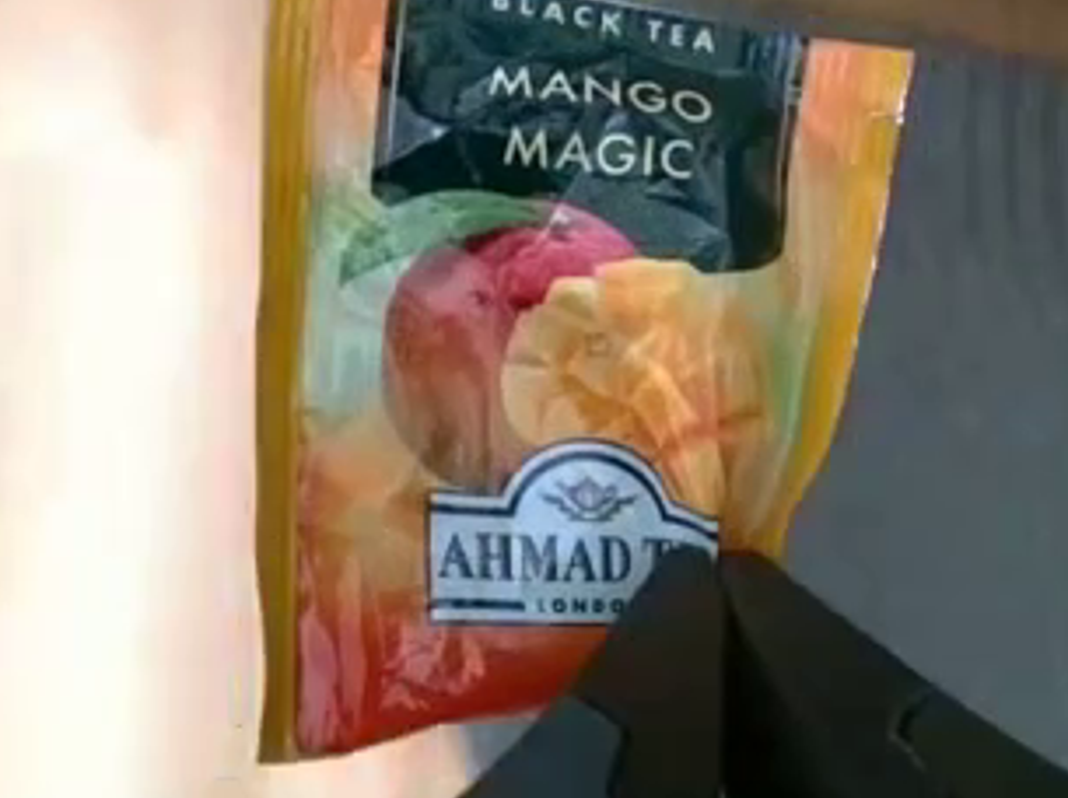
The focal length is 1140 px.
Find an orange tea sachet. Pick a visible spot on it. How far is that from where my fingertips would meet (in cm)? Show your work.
Where the fingertips would meet: at (720, 611), depth ≈ 11.0 cm
Orange tea sachet: at (579, 173), depth ≈ 11.0 cm
Ahead = object depth - fingertip depth = 11.0 - 11.0 = 0.0 cm
Right of the fingertips ≈ -1.4 cm
Down from the fingertips ≈ -4.2 cm
Straight-line distance = √(ahead² + right² + down²) = √(0.0² + (-1.4)² + (-4.2)²) = 4.4 cm
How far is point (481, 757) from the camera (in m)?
0.162
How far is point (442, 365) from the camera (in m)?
0.106
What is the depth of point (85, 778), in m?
0.178
